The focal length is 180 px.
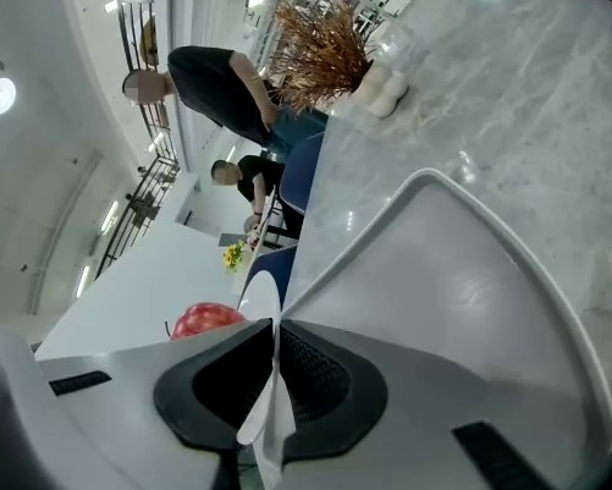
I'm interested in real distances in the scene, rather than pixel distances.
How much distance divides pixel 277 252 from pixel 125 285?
2.67 meters

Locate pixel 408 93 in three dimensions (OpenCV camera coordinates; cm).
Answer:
(18.6, -25.1, 24.5)

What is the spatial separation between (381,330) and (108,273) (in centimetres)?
312.0

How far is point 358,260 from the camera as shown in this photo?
0.755 feet

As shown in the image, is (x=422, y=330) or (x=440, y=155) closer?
(x=422, y=330)

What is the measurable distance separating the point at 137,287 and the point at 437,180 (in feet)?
9.81

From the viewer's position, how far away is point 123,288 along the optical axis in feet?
5.75

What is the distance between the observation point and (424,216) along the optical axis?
0.17 meters

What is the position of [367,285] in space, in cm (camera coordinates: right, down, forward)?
(6.9, 4.5, 20.7)

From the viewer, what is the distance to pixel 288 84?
0.25m

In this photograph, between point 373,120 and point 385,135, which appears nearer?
point 385,135

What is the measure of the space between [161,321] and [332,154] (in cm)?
283.1

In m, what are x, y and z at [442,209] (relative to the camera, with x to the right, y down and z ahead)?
(0.126, -0.030, 0.152)

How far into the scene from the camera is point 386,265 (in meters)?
0.19

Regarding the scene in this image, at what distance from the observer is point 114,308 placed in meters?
1.63

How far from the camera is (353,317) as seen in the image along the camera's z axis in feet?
0.68

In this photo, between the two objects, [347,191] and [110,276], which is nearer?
[347,191]

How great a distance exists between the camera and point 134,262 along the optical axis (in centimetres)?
187.0

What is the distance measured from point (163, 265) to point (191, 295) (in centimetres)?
56.8

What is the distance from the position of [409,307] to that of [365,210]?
0.16m

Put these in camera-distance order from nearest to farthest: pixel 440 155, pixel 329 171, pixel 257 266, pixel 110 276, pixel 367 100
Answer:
pixel 440 155 < pixel 367 100 < pixel 329 171 < pixel 257 266 < pixel 110 276

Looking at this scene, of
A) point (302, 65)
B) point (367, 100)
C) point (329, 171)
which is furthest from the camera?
point (329, 171)

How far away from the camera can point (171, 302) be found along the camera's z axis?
2.06 meters
